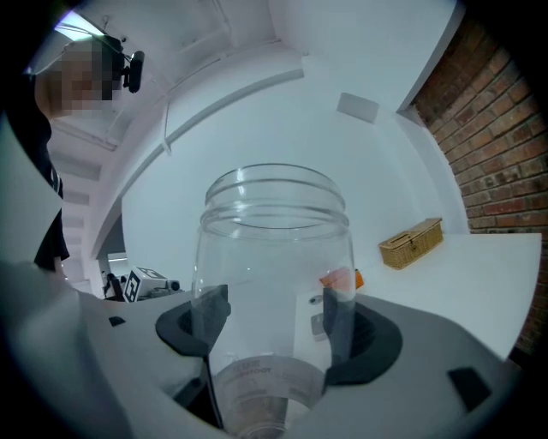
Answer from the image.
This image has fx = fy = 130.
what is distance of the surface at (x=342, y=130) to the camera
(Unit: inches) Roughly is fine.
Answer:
23in
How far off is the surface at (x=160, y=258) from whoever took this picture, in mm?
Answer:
791mm
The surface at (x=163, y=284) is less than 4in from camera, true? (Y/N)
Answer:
N
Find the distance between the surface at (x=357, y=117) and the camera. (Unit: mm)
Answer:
558mm
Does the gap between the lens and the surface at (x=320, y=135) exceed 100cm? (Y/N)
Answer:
N
